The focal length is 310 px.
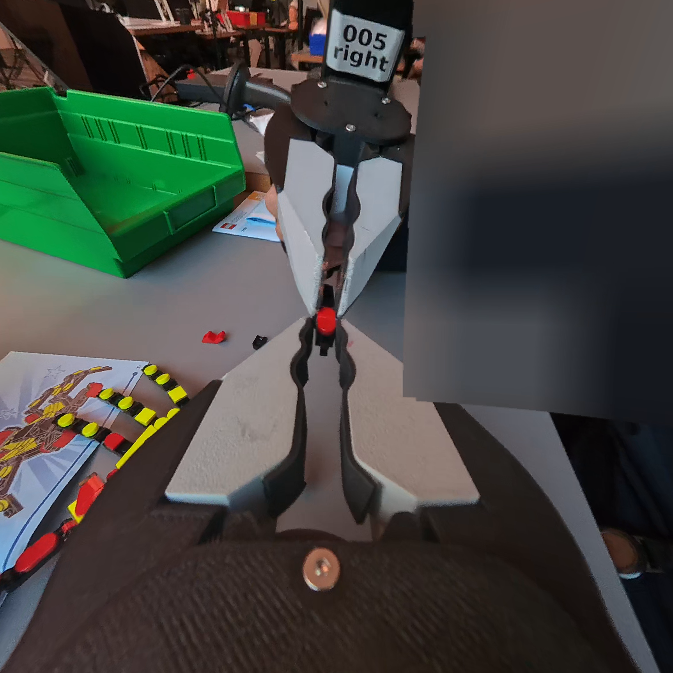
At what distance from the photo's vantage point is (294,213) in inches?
5.95

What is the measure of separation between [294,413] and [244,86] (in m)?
0.762

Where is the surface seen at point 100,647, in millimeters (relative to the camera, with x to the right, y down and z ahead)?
(-32, 42, 39)

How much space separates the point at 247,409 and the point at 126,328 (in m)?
0.224

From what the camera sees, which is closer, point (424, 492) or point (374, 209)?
point (424, 492)

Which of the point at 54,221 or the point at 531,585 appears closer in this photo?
the point at 531,585

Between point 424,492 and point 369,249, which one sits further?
point 369,249

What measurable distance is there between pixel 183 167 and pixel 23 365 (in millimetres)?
312

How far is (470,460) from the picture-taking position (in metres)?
0.071

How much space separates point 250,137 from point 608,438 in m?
0.661

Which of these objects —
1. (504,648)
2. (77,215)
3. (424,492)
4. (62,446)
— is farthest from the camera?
(77,215)

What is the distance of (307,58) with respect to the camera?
2089mm

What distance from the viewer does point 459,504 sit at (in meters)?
0.063

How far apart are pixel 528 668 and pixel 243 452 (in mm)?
59

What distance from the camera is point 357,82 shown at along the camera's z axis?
20.3 centimetres

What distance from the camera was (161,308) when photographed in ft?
0.888

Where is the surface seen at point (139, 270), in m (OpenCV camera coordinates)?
(-0.197, -0.065, 0.308)

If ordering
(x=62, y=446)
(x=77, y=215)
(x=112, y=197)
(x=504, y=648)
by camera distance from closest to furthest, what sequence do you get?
(x=504, y=648)
(x=62, y=446)
(x=77, y=215)
(x=112, y=197)

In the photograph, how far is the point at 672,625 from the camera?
0.189m

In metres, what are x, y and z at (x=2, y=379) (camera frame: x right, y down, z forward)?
(-0.226, 0.030, 0.203)

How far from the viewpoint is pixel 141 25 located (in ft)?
7.623

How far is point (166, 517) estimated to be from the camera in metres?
0.058

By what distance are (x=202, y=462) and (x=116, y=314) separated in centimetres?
25.2
